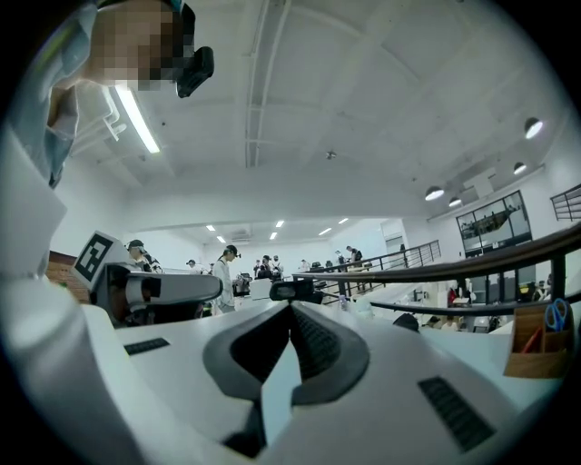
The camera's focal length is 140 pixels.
<question>What is the true 3D distance from the point at x=333, y=143 to the point at x=408, y=290, in feet? Roughly is fine.</question>
<answer>15</answer>
<question>What is the true 3D distance from the point at x=352, y=189 to the point at x=204, y=247, in feet? Roughly is fine.</question>
<answer>19</answer>
<question>What is the true 3D distance from the point at x=333, y=128 to the point at x=276, y=218, in feet? Roughly is fine.</question>
<answer>7</answer>
<question>What depth would a depth sensor at the camera report for the point at x=333, y=143, in feet? Roughly is fine.</question>
<answer>9</answer>
<question>Which of these is closer to the viewer: the point at x=356, y=236 or the point at x=276, y=218?</question>
<answer>point at x=276, y=218</answer>
<question>Please report the distance between the lens and the point at x=352, y=189. Use feet. Roughly is fine.</question>
<answer>11</answer>
